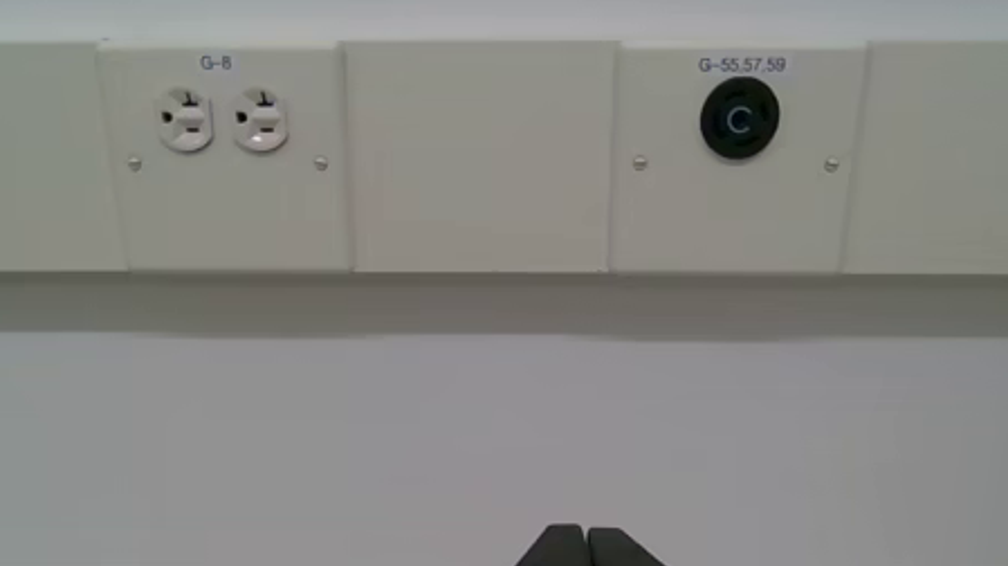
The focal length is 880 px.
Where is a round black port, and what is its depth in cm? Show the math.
Pixel: (739, 113)
Edges: (701, 119), (780, 119)
Apparent size = 780 - 701 = 79 px
Physical size ≈ 4.0 cm
Depth = focal length · physical size / apparent size = 880 · 4.0 / 79 = 44.6 cm
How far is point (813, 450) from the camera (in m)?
0.563
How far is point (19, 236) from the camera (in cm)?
47.5
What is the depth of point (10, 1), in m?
0.448
